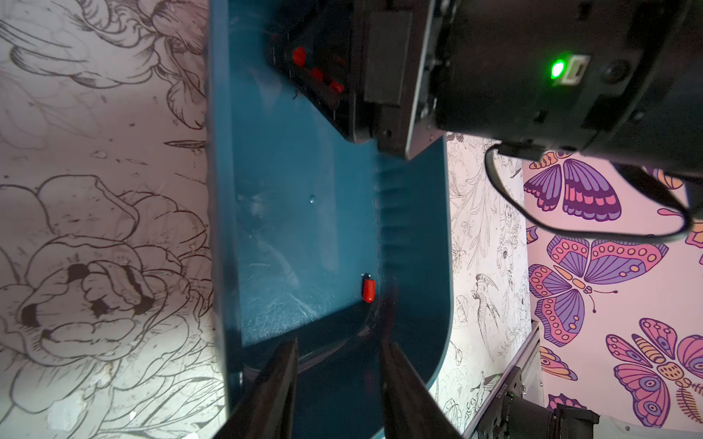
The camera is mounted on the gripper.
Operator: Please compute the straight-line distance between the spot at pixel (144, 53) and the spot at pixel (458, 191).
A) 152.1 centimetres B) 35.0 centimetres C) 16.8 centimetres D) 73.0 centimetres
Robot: B
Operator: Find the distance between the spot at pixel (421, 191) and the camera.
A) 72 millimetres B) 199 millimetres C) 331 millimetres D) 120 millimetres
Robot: B
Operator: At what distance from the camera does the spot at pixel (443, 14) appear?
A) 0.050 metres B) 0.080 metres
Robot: B
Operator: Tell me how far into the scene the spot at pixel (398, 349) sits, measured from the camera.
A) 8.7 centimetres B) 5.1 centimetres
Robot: A
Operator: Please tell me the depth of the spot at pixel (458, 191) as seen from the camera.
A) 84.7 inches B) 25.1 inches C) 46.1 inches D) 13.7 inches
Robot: D
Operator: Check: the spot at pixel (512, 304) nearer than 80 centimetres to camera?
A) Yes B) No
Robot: A
